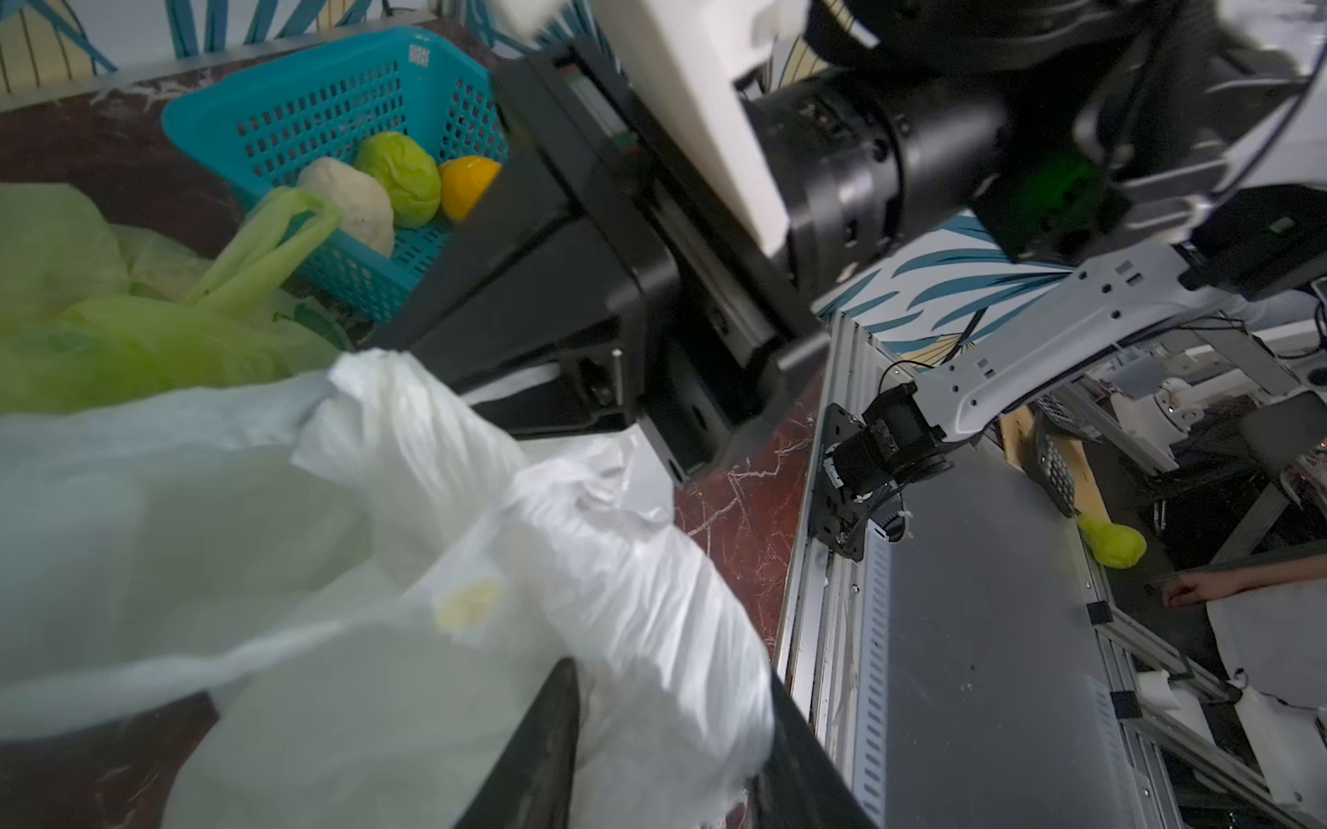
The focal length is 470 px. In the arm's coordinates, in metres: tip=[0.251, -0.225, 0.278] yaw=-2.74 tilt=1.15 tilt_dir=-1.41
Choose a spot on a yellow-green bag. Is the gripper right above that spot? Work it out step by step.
Yellow-green bag: pixel (126, 320)
Spot straight below the gripper: (662, 675)
Offset right in the picture ≈ -0.178 m
Offset up in the picture ≈ 0.121 m
Picture right, in the arm's axes = (cos(yaw), sin(yaw)) = (cos(-2.74), sin(-2.74)) = (-0.920, -0.391)
Picture up, in the arm's axes = (-sin(yaw), cos(yaw)) = (0.391, -0.920)
Move = offset right * picture right + offset up * picture up = -0.178 * (-0.920, -0.391) + 0.121 * (0.391, -0.920) = (0.211, -0.042) m
New position = tip + move = (0.251, -0.225) + (0.211, -0.042) = (0.462, -0.267) m
Length of the move = sqrt(0.211^2 + (-0.042)^2) = 0.215 m
Lined up (within 0.02 m)? 0.215 >= 0.02, so no
